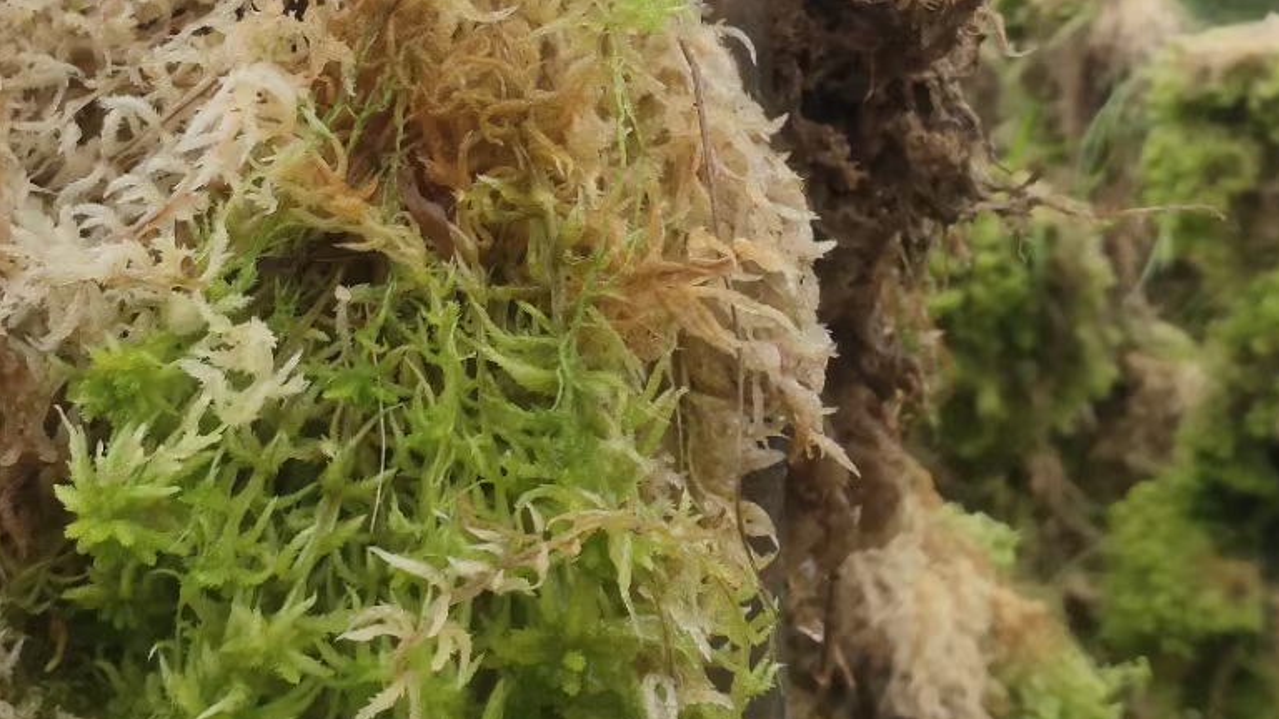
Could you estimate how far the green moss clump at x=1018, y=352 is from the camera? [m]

about 1.082 m

